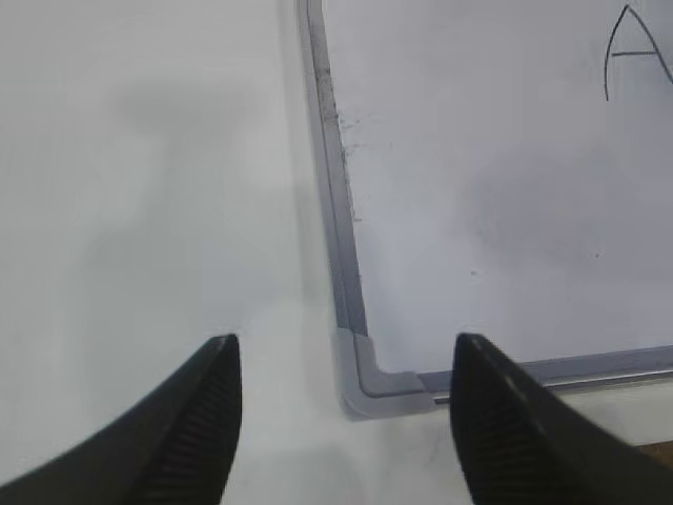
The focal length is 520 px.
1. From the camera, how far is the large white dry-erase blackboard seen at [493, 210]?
0.318 meters
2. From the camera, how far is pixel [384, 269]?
0.301 meters
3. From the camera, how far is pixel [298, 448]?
0.265 meters
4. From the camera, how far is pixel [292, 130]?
0.344 meters
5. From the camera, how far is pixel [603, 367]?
0.278 meters
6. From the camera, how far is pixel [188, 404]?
0.086 meters
